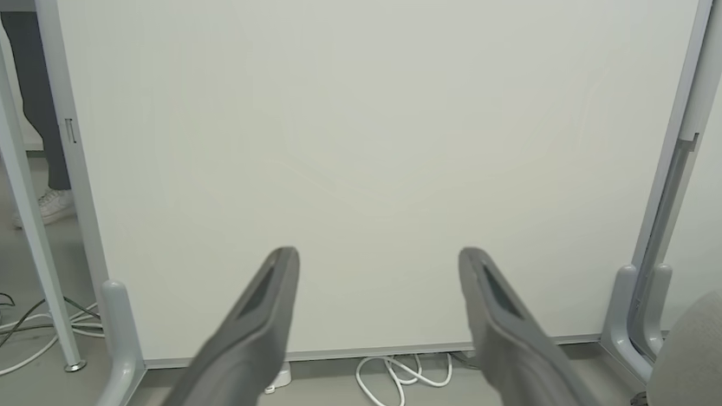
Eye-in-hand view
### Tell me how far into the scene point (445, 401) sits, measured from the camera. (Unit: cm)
77.7 centimetres

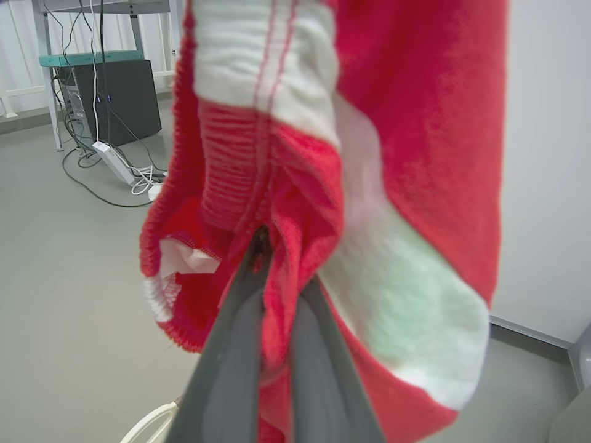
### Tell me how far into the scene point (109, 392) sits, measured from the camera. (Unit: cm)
55.1 centimetres

